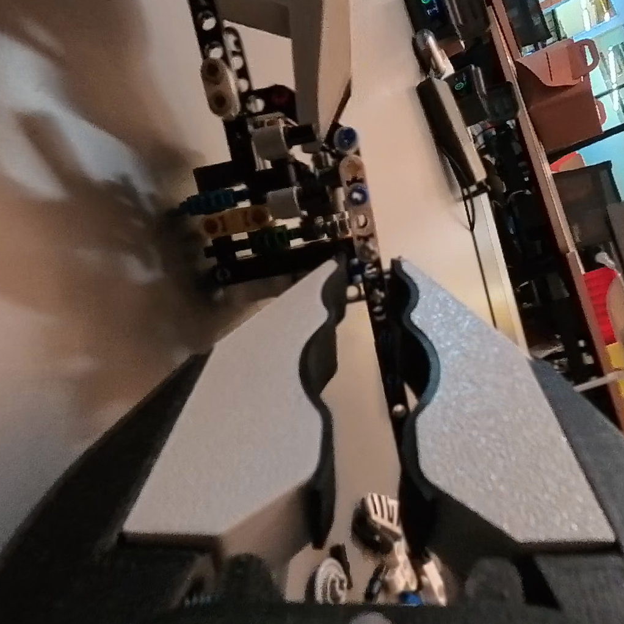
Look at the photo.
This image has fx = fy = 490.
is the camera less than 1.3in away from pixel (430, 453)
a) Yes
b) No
b)
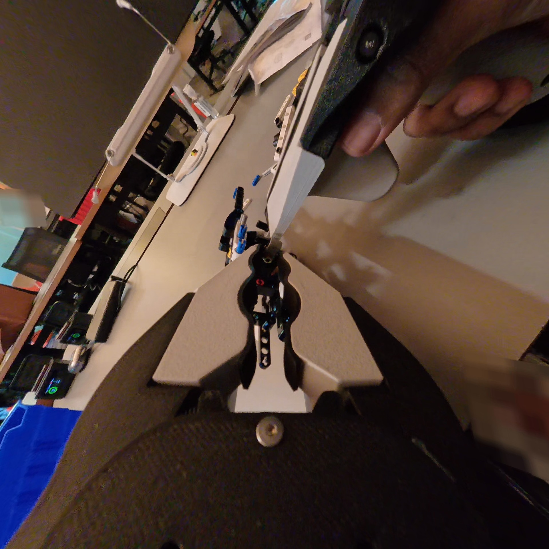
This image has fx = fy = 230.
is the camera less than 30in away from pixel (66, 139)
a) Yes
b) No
a)
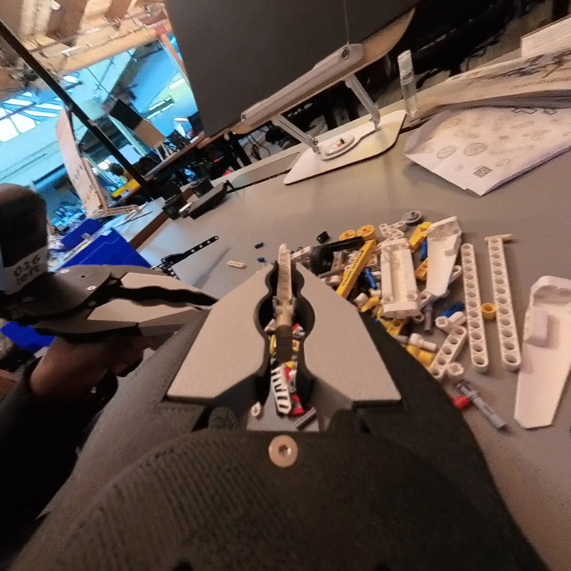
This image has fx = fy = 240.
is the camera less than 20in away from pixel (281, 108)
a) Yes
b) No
a)
